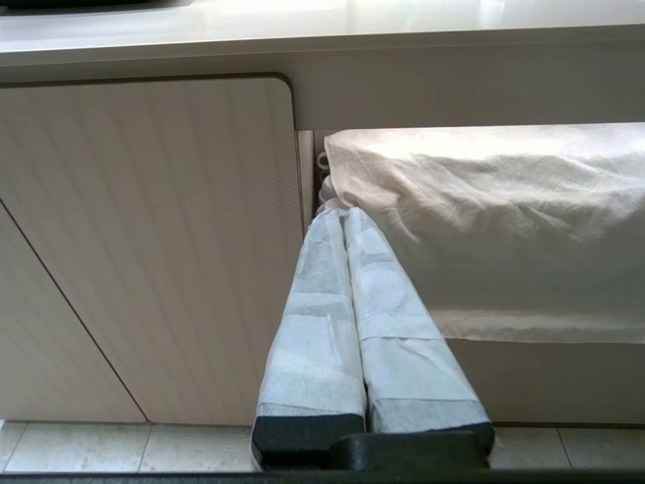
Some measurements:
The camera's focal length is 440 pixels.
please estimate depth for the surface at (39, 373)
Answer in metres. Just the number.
0.905
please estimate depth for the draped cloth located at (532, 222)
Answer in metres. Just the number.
0.748
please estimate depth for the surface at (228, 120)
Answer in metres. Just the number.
0.492
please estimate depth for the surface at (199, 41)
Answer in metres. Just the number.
0.441
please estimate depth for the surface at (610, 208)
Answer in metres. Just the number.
0.736
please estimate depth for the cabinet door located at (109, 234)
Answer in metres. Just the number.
0.615
